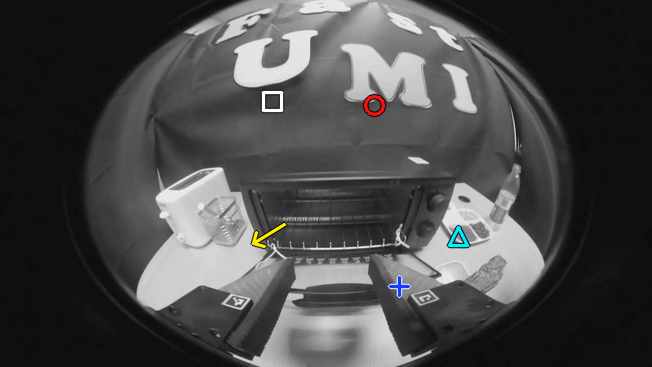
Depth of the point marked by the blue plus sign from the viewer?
81 mm
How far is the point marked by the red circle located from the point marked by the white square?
341 mm
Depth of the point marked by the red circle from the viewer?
465 mm
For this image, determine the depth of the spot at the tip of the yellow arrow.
345 mm
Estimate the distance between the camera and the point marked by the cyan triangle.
286 mm
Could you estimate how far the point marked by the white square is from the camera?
450 mm
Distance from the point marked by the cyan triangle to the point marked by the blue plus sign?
350 mm
